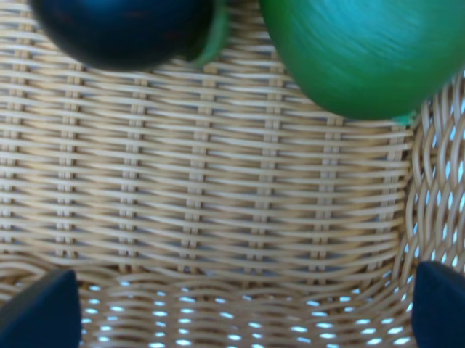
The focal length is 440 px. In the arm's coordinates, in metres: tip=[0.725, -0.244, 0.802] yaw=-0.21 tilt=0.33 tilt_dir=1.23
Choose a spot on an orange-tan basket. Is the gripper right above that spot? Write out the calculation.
Orange-tan basket: pixel (219, 210)
Where the gripper would land: (237, 239)
Gap right in the picture ≈ -0.008 m
Gap up in the picture ≈ 0.012 m
Picture right, in the arm's axes = (cos(yaw), sin(yaw)) = (cos(-0.21), sin(-0.21)) = (0.978, -0.208)
Picture up, in the arm's axes = (-sin(yaw), cos(yaw)) = (0.208, 0.978)
Move = gap right × picture right + gap up × picture up = -0.008 × (0.978, -0.208) + 0.012 × (0.208, 0.978) = (-0.005, 0.013) m
Target = tip + move = (0.725, -0.244) + (-0.005, 0.013) = (0.720, -0.231) m
Distance to move = √((-0.005)² + 0.013²) = 0.014 m
Lined up (within 0.02 m)? 0.014 < 0.02, so yes
